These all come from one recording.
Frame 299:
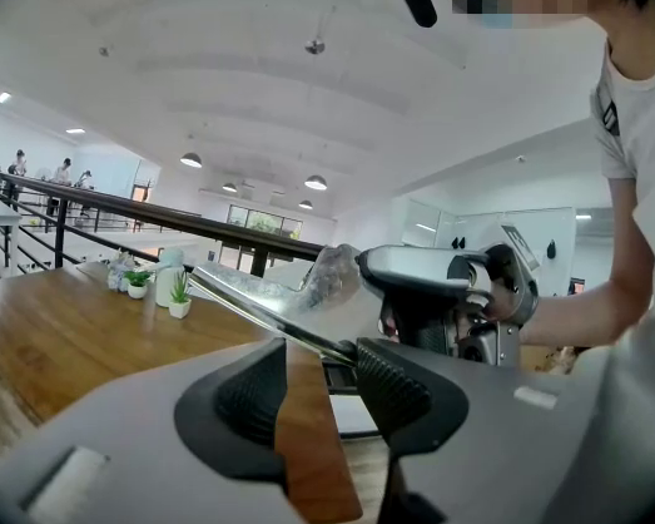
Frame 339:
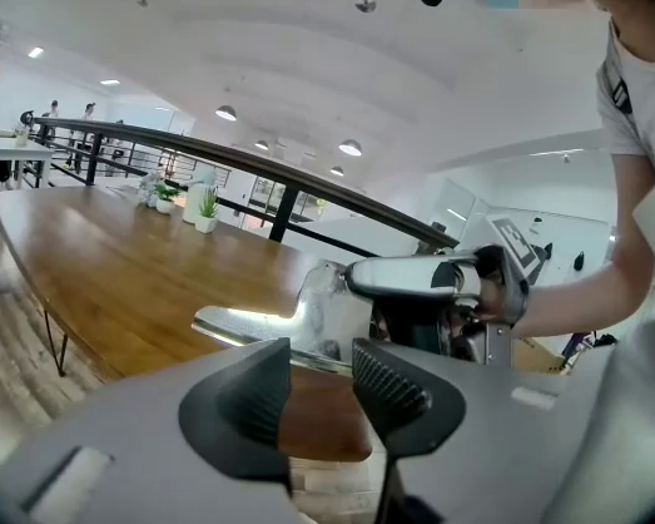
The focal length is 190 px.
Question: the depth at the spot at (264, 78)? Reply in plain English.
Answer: Depth: 2.93m.

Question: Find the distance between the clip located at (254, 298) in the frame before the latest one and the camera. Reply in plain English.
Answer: About 0.11m from the camera.

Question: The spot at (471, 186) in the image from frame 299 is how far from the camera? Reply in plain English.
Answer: Looks like 2.85m.

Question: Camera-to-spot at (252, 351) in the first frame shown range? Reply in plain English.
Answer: Estimated at 0.08m.

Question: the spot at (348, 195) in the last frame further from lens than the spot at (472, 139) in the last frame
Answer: No

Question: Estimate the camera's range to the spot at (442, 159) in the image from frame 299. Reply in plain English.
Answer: Its depth is about 1.88m.

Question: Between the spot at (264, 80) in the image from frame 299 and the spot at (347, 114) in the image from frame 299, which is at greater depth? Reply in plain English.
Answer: Probably the spot at (347, 114) in the image from frame 299.

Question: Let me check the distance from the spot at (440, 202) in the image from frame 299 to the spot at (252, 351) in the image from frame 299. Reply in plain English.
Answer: That's roughly 4.36m.

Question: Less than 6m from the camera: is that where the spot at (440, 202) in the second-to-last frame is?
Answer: Yes

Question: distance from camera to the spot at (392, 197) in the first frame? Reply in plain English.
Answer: It's roughly 3.38m from the lens.

